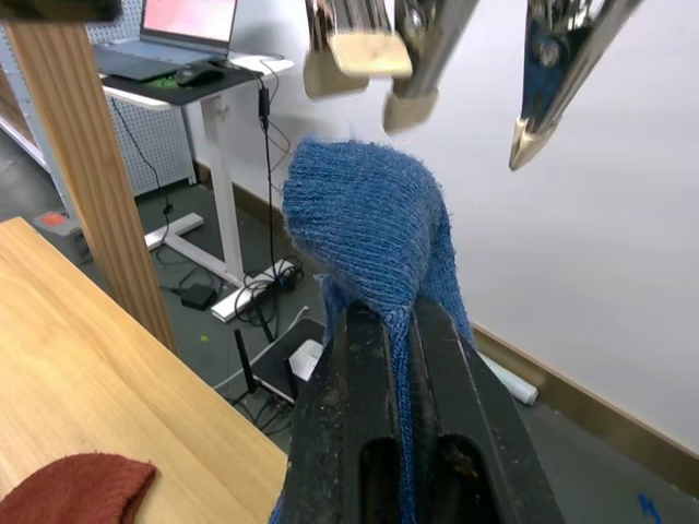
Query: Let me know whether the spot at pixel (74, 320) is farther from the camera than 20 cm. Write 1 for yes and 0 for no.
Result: 1
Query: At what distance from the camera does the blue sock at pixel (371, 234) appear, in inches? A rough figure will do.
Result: 3
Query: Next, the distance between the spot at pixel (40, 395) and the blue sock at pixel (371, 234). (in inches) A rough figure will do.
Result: 11
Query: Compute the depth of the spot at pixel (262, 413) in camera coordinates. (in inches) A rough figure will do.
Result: 37
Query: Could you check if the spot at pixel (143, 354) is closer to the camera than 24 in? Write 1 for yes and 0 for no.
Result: 1
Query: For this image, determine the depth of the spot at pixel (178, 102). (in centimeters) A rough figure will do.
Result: 84
